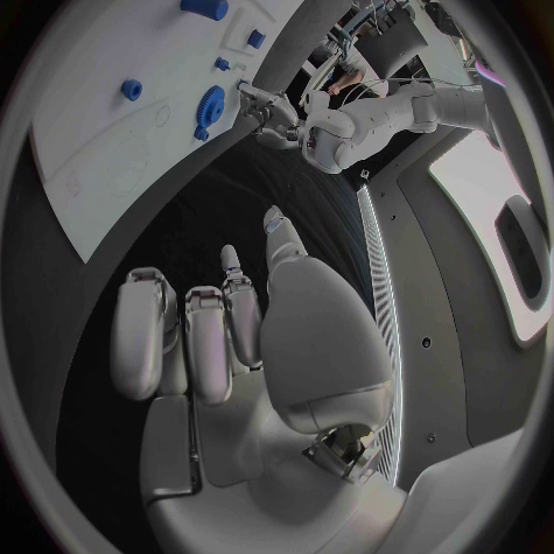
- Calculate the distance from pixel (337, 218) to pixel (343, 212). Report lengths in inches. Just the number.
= 10
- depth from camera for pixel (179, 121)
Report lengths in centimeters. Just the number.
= 15
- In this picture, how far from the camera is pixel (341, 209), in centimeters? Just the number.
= 161
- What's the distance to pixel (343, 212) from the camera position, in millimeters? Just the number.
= 1619
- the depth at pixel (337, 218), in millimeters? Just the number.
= 1446
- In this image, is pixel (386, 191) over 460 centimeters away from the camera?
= no
